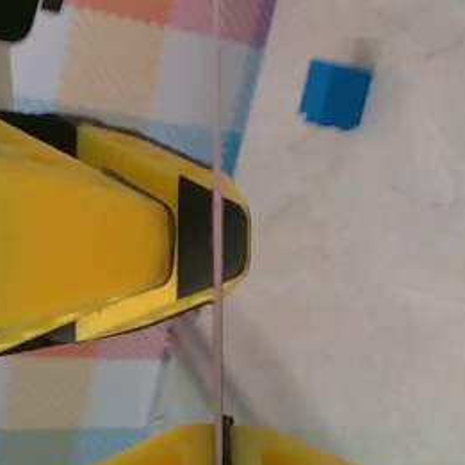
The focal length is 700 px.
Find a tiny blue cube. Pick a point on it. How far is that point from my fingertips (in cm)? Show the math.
Where the fingertips would meet: at (223, 464), depth ~ 9.3 cm
Tiny blue cube: at (334, 93), depth ~ 46.1 cm
Ahead = object depth - fingertip depth = 46.1 - 9.3 = 36.8 cm
Right of the fingertips ~ 7.9 cm
Down from the fingertips ~ -10.5 cm
Distance = sqrt(ahead**2 + right**2 + down**2) = sqrt(36.8**2 + 7.9**2 + (-10.5)**2) = 39.1 cm
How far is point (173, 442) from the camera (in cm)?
8.3
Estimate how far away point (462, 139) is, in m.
0.379
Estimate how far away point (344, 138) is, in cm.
48.7
